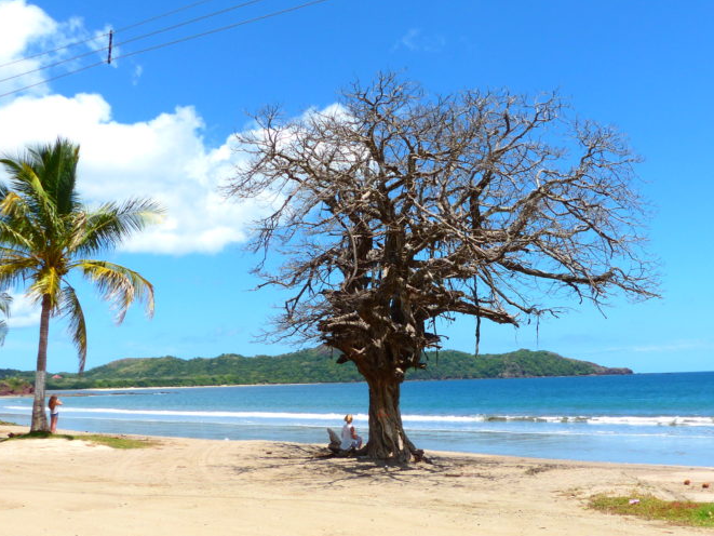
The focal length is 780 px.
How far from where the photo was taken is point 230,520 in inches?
342

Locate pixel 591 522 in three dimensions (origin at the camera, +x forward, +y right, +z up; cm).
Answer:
(898, 275, -298)

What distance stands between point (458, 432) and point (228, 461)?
18637 millimetres

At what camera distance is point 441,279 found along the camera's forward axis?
48.3ft

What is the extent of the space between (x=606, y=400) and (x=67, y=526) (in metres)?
71.6

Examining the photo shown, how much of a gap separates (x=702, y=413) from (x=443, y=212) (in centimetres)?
4332

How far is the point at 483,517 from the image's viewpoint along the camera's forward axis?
30.5 feet

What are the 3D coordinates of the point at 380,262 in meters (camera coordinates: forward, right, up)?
(15.03, 0.47, 0.11)

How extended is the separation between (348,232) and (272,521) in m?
6.95

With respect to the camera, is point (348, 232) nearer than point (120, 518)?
No

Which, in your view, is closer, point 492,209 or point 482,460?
point 492,209

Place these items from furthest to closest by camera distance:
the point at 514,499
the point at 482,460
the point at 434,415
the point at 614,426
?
the point at 434,415, the point at 614,426, the point at 482,460, the point at 514,499

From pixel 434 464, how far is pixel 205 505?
742 cm

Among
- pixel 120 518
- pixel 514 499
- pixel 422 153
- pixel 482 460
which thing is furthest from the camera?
pixel 482 460

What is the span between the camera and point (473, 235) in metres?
14.2

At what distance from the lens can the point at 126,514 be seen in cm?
901

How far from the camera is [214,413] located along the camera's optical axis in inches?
2173

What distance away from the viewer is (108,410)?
65114 millimetres

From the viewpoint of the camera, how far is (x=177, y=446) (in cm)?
2005

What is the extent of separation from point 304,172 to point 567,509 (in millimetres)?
7910

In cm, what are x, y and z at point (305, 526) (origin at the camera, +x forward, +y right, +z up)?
(830, -54, -272)

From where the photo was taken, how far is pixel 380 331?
15210 millimetres

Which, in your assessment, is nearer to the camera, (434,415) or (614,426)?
(614,426)
